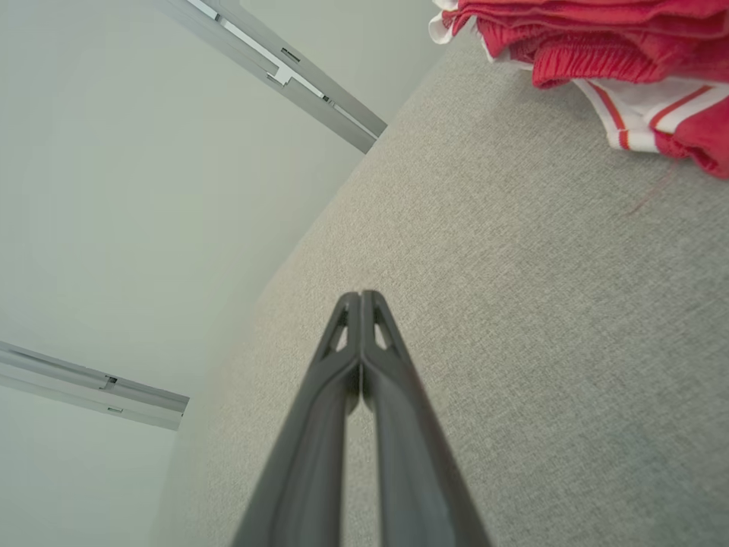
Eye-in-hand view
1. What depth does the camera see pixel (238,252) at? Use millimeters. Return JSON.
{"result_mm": 873}
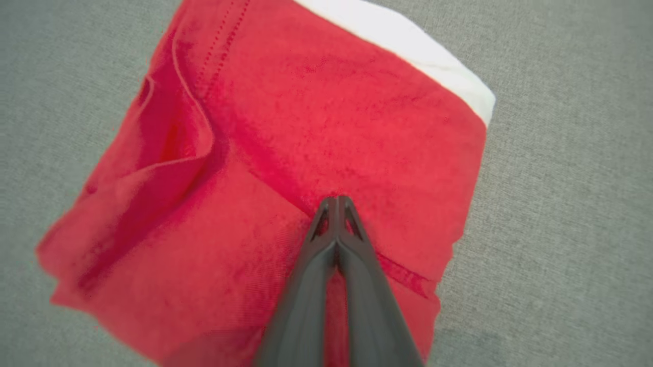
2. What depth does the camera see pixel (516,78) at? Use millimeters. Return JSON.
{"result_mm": 157}
